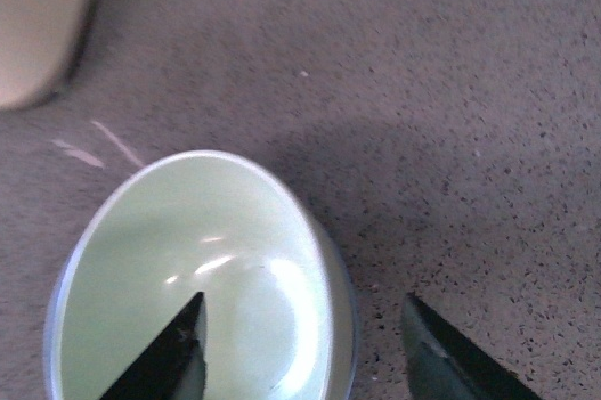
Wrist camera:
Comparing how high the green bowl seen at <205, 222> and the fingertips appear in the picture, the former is higher.
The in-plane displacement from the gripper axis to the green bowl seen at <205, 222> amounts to 3.6cm left and 5.8cm down.
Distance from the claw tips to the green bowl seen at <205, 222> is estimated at 14.1cm.
